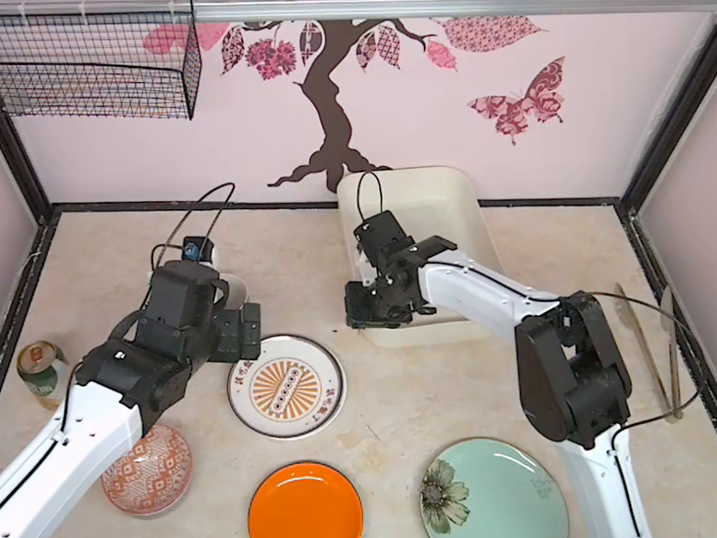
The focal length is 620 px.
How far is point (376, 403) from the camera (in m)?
0.97
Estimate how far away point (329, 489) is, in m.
0.85
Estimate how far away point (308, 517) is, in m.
0.83
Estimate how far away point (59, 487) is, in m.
0.47
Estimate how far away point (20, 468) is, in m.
0.47
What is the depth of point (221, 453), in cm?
92.0
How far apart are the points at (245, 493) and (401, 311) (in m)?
0.34
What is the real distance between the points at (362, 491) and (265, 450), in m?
0.15
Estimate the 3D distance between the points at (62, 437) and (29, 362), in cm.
44.5
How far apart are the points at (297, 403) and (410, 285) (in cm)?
29.2
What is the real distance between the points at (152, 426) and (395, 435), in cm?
47.0
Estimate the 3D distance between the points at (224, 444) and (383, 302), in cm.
32.0
